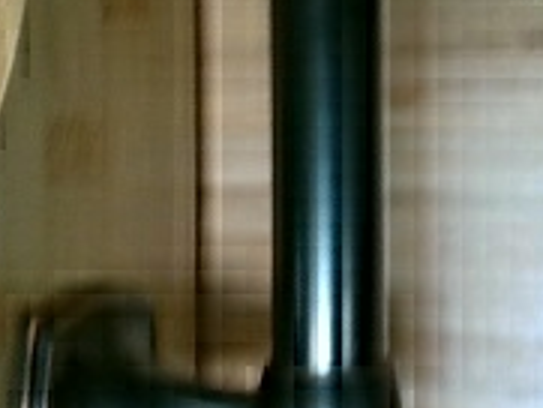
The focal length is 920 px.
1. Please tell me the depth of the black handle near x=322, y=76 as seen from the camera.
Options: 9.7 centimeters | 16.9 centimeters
16.9 centimeters
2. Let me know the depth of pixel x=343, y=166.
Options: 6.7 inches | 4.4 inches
6.7 inches
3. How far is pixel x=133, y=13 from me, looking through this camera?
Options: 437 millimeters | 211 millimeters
211 millimeters
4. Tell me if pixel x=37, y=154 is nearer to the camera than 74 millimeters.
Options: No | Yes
No
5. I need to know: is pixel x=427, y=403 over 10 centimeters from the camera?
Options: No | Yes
Yes
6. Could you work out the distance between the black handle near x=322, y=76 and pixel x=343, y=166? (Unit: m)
0.017 meters
